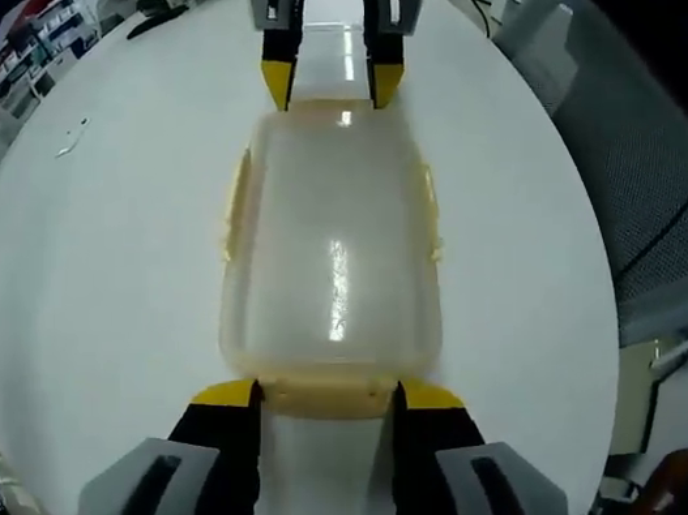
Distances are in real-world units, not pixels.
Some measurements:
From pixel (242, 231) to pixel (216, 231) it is 18 millimetres.
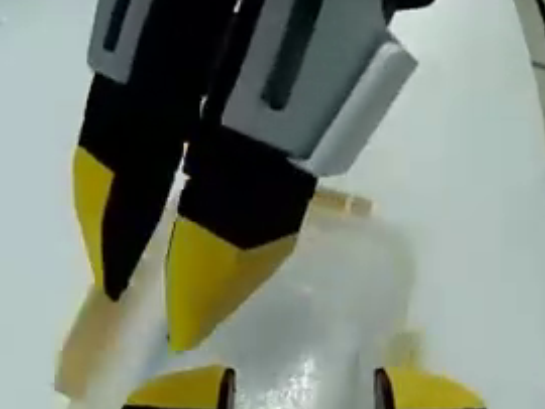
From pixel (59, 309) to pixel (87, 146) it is 149 millimetres.
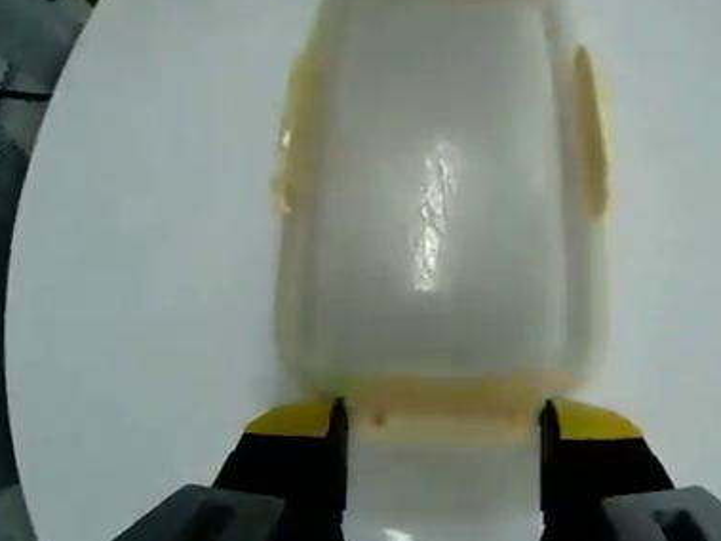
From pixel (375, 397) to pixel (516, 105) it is 117 millimetres.
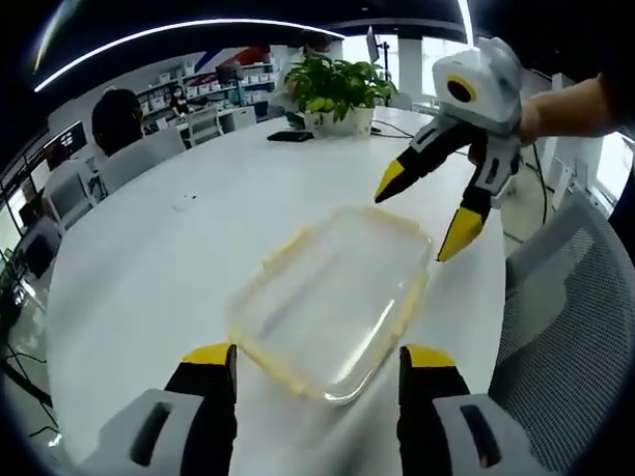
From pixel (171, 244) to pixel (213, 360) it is 305 millimetres.
